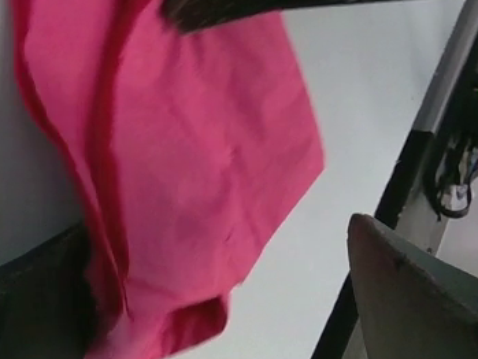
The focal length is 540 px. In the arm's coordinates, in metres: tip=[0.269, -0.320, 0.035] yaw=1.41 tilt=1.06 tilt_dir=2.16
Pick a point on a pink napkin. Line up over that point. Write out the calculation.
Pink napkin: at (186, 136)
Where the gripper would land: (174, 215)
Error right in the image ~ 0.012 m
Error up in the image ~ 0.021 m
Image right, in the arm's axes = (cos(yaw), sin(yaw)) = (cos(1.41), sin(1.41)) = (0.160, 0.987)
Image up, in the arm's axes = (-sin(yaw), cos(yaw)) = (-0.987, 0.160)
Move = error right * image right + error up * image up = 0.012 * (0.160, 0.987) + 0.021 * (-0.987, 0.160) = (-0.019, 0.015) m
Target = tip + move = (0.269, -0.320) + (-0.019, 0.015) = (0.250, -0.305) m
Length of the move = sqrt((-0.019)**2 + 0.015**2) = 0.024 m
Lined up already (within 0.02 m)? 0.024 >= 0.02, so no
